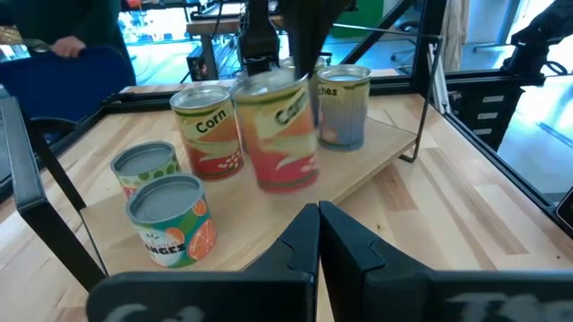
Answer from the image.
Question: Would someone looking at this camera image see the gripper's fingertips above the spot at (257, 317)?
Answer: yes

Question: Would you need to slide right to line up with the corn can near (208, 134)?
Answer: no

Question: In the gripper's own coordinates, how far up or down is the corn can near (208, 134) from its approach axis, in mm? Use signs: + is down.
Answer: 23

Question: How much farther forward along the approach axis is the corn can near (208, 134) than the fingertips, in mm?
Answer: 215

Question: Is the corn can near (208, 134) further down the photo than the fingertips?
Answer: no

